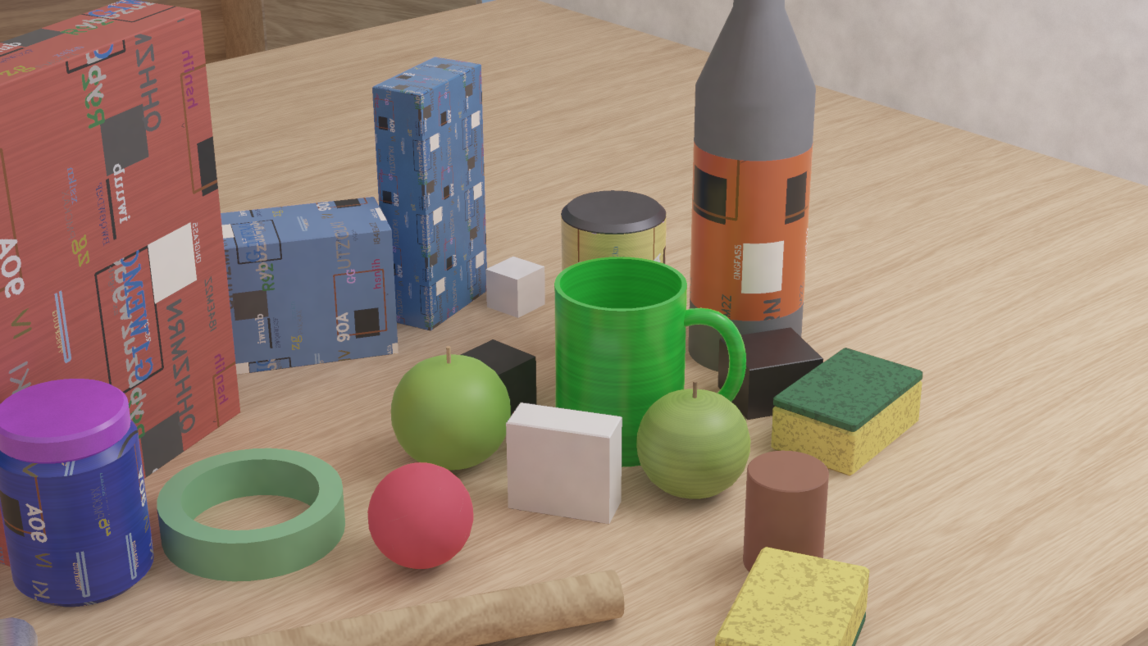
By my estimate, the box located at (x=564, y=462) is 0.959 metres from the camera.
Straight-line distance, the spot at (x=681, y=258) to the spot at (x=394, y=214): 0.248 metres.
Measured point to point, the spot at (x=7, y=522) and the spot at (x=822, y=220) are 0.721 metres apart.
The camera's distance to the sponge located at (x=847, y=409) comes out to 1.014 metres.
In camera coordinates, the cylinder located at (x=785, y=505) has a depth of 0.892 metres.
